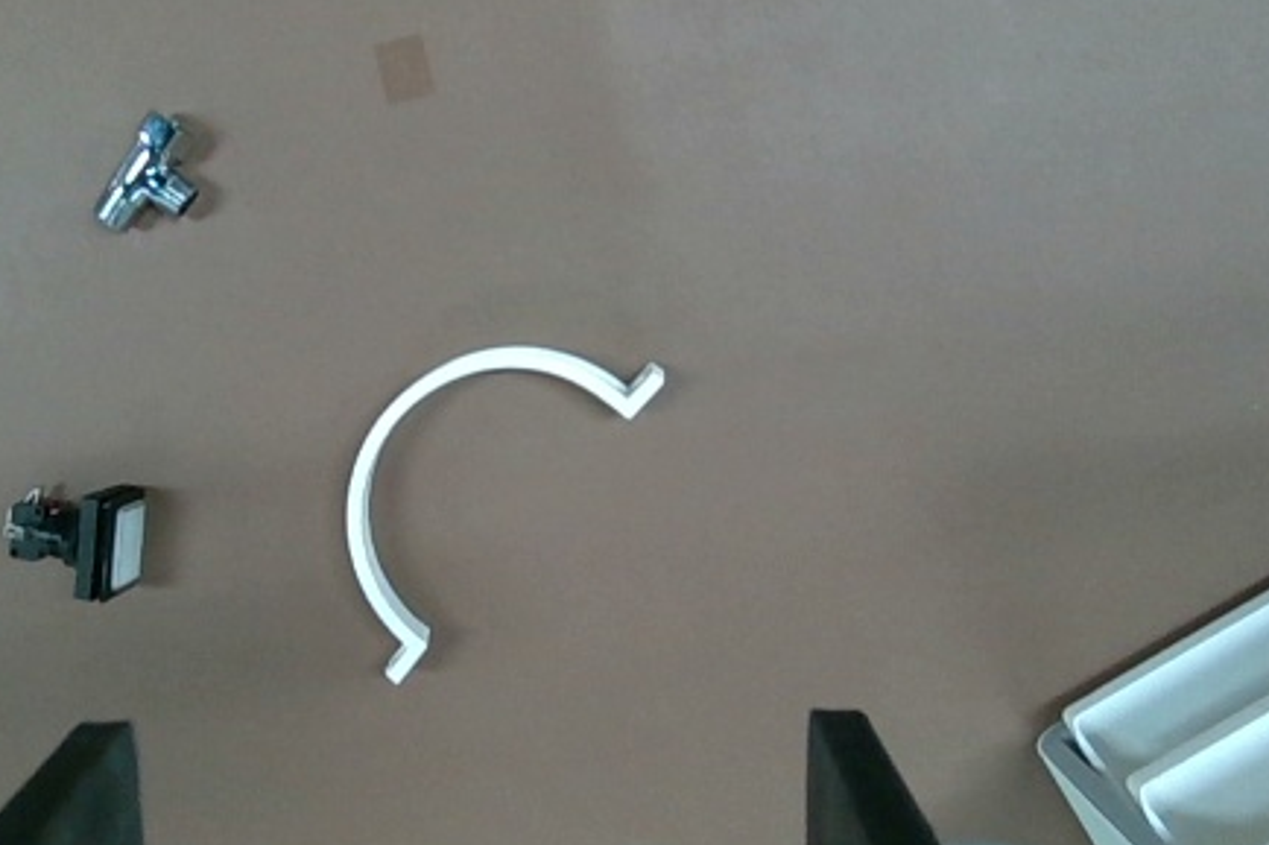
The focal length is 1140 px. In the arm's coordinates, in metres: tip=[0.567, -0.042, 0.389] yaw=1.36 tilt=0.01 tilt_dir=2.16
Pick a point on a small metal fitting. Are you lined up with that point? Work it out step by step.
Small metal fitting: at (147, 179)
Spot straight below the gripper: (523, 374)
Offset right in the picture ≈ -0.175 m
Offset up in the picture ≈ 0.098 m
Picture right, in the arm's axes = (cos(yaw), sin(yaw)) = (cos(1.36), sin(1.36)) = (0.209, 0.978)
Picture up, in the arm's axes = (-sin(yaw), cos(yaw)) = (-0.978, 0.209)
Move = offset right × picture right + offset up × picture up = -0.175 × (0.209, 0.978) + 0.098 × (-0.978, 0.209) = (-0.132, -0.151) m
Target = tip + move = (0.567, -0.042) + (-0.132, -0.151) = (0.435, -0.193) m
Length of the move = √((-0.132)² + (-0.151)²) = 0.201 m
Lined up (within 0.02 m)? 0.201 ≥ 0.02, so no
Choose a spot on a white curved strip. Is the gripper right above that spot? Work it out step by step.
White curved strip: at (630, 399)
Spot straight below the gripper: (523, 374)
Offset right in the picture ≈ 0.050 m
Offset up in the picture ≈ -0.010 m
Picture right, in the arm's axes = (cos(yaw), sin(yaw)) = (cos(1.36), sin(1.36)) = (0.209, 0.978)
Picture up, in the arm's axes = (-sin(yaw), cos(yaw)) = (-0.978, 0.209)
Move = offset right × picture right + offset up × picture up = 0.050 × (0.209, 0.978) + (-0.010) × (-0.978, 0.209) = (0.020, 0.047) m
Target = tip + move = (0.567, -0.042) + (0.020, 0.047) = (0.587, 0.005) m
Length of the move = √(0.020² + 0.047²) = 0.051 m
Lined up (within 0.02 m)? 0.051 ≥ 0.02, so no
